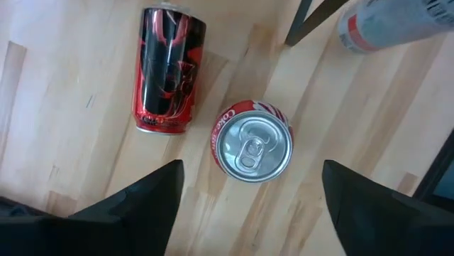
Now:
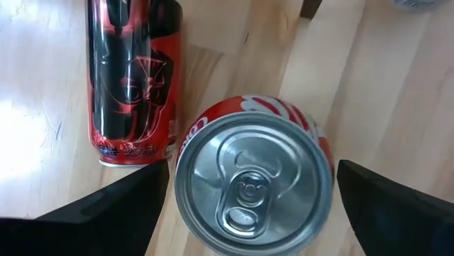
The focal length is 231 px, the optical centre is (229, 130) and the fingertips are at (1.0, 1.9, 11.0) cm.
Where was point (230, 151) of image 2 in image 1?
[245, 129]
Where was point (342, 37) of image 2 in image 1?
[310, 62]
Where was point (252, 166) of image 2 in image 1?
[256, 137]
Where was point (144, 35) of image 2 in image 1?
[184, 46]
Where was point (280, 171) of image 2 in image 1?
[269, 140]
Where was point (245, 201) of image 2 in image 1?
[250, 154]
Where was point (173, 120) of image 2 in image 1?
[193, 105]
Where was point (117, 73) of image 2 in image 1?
[163, 70]
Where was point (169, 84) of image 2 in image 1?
[194, 81]
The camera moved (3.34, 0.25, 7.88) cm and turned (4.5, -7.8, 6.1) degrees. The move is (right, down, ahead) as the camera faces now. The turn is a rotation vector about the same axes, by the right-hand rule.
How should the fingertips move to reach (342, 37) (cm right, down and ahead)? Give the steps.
In image 1: (310, 62)
Lens distortion: small
With the camera's turn undone = (310, 62) rotated by (-4.5, 7.8, -6.1) degrees = (338, 68)
Shift in y = 68 - 37 = 31 px
Pixels from centre = 68 - 130 = -62 px
Depth = (focal length * move down - pixels from centre * move ahead) / shift = (231 * 0.25 - (-62) * 7.88) / 31 = (57.75 - (-488.56)) / 31 = 546.31 / 31 = 17.6 cm
Right of the camera = (x - centre x) * depth / focal length = (342 - 229) * 17.6 / 231 = 8.6 cm
Down from the camera = (y - centre y) * depth / focal length = (37 - 130) * 17.6 / 231 = -7.1 cm
Offset = (right, down, depth) - fingertips = (8.6, -7.1, 17.6) - (1.0, 1.9, 11.0) = (7.6, -9.0, 6.6) cm
Between the fingers? no
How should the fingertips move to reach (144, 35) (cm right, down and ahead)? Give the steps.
In image 1: (184, 46)
Lens distortion: small
With the camera's turn undone = (184, 46) rotated by (-4.5, 7.8, -6.1) degrees = (209, 71)
Shift in x = 209 - 144 = 65 px
Pixels from centre = 209 - 229 = -20 px
Depth = (focal length * move right - pixels from centre * move ahead) / shift = (231 * 3.34 - (-20) * 7.88) / 65 = (771.54 - (-157.6)) / 65 = 929.14 / 65 = 14.3 cm
Right of the camera = (x - centre x) * depth / focal length = (144 - 229) * 14.3 / 231 = -5.3 cm
Down from the camera = (y - centre y) * depth / focal length = (35 - 130) * 14.3 / 231 = -5.9 cm
Offset = (right, down, depth) - fingertips = (-5.3, -5.9, 14.3) - (1.0, 1.9, 11.0) = (-6.3, -7.8, 3.3) cm
Between the fingers? no
